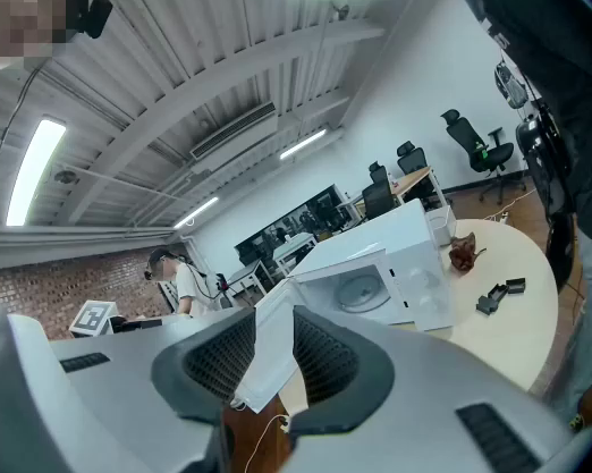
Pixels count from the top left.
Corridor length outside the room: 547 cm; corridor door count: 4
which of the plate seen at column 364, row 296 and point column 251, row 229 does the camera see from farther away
Point column 251, row 229
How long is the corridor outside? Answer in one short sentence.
The corridor outside is 547 cm long.
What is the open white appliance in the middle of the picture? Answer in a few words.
A microwave oven
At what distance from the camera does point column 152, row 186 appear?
Approx. 2.33 m
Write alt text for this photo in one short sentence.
A tilted gripper-camera view shows an open white microwave on a table in a workspace with office chairs and a brick wall.
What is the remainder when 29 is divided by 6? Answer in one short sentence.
The remainder is 5.
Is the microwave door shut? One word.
No
